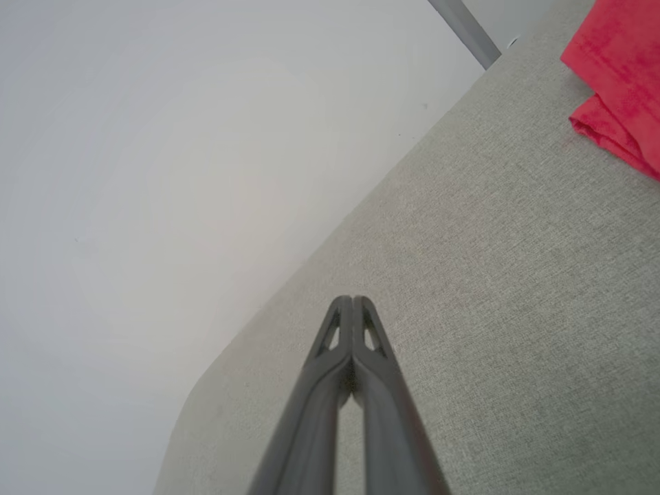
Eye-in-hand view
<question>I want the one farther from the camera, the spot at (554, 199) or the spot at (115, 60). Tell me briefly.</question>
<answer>The spot at (115, 60), by depth.</answer>
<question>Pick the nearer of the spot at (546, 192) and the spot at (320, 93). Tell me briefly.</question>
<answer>Going with the spot at (546, 192).</answer>
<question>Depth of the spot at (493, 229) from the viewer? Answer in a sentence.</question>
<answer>That's 22.4 centimetres.</answer>
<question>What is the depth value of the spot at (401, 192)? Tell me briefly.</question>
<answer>Around 35.9 centimetres.</answer>
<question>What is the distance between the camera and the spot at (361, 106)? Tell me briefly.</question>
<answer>58.4 centimetres from the camera.</answer>
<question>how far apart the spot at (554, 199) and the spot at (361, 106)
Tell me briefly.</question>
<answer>Around 45.0 centimetres, point to point.</answer>
